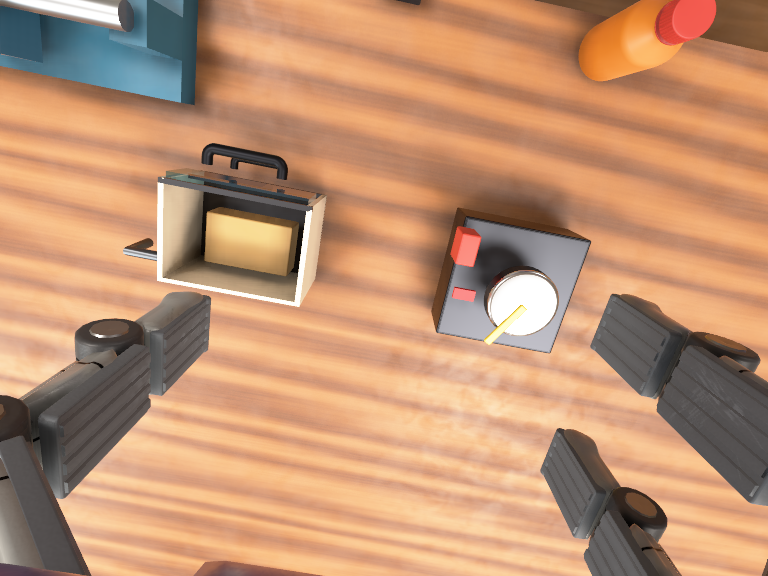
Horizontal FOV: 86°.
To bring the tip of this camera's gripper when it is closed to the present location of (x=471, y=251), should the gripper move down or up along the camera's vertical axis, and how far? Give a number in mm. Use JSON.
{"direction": "up", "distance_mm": 57}

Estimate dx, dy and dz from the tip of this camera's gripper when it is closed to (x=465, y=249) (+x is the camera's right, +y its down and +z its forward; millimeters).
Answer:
(70, -59, 233)

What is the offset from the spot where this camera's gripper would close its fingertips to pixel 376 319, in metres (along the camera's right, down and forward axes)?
(-0.013, 0.015, 0.367)

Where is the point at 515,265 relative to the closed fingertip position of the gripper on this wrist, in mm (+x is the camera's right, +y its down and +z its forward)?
(130, -47, 279)

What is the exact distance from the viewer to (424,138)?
44.1 cm

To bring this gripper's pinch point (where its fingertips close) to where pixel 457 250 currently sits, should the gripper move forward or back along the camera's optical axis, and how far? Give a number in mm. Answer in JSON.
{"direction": "forward", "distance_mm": 238}

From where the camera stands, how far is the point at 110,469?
599mm

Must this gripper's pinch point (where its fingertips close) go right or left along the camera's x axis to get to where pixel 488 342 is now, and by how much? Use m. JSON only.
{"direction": "right", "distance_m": 0.096}

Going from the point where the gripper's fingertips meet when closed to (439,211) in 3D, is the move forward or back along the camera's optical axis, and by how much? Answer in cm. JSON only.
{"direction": "forward", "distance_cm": 32.2}

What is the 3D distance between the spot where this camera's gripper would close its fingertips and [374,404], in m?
0.429

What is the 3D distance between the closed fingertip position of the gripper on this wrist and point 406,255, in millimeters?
346

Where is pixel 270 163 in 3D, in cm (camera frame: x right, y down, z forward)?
(-10.4, -11.4, 38.1)

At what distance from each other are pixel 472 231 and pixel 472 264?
3.2 centimetres

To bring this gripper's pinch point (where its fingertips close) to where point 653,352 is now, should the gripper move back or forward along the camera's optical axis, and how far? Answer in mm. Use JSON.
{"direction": "back", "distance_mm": 34}

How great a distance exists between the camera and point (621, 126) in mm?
434

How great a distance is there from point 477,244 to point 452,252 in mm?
34

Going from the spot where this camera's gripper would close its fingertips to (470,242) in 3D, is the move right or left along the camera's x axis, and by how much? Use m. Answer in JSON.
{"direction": "right", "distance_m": 0.075}

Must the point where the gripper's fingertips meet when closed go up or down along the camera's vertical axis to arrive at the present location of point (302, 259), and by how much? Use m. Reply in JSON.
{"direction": "up", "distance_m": 0.051}

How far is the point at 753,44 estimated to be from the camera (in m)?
1.100

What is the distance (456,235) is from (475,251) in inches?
1.22
